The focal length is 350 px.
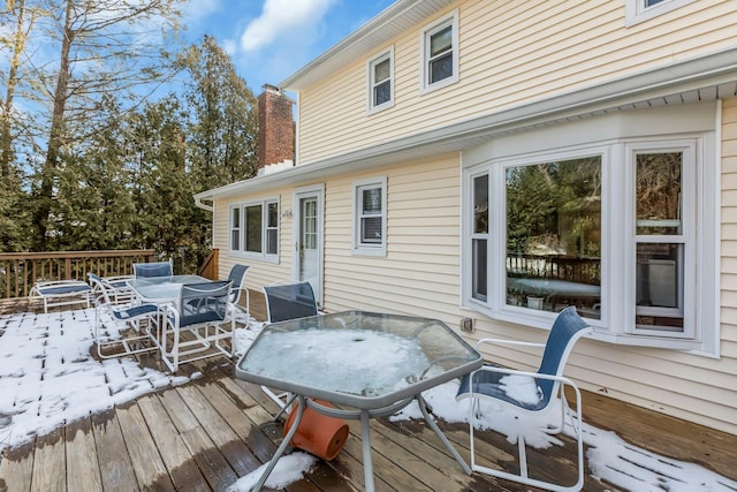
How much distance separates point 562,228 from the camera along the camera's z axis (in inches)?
136

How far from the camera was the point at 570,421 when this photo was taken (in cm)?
276

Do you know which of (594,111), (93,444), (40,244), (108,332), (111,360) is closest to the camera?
(93,444)

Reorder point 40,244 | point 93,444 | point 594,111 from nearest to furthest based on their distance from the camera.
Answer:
point 93,444
point 594,111
point 40,244

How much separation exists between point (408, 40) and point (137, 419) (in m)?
6.20

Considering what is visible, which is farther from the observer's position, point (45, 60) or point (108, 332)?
point (45, 60)

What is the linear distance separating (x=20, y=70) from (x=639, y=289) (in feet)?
45.1

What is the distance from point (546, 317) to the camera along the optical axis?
3.46 metres

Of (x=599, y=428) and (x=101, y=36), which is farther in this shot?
(x=101, y=36)

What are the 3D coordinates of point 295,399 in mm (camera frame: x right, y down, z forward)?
(-554, 1159, 2658)

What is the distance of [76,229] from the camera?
9578 mm

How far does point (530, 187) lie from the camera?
360 centimetres

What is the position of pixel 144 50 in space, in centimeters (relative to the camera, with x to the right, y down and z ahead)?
(-657, -574, 1030)

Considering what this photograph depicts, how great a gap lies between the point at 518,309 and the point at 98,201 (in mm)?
11162

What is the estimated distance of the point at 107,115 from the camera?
33.7ft

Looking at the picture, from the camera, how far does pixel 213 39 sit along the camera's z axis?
49.1 feet

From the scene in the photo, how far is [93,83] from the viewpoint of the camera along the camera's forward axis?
1002cm

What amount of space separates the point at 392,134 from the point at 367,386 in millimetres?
5131

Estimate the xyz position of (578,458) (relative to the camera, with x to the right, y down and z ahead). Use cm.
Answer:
(130, 131, 217)

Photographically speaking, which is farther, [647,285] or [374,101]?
[374,101]

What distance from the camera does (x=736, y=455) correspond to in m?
2.37

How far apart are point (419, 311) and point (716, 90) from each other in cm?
362

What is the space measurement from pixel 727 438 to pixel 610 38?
3.79m
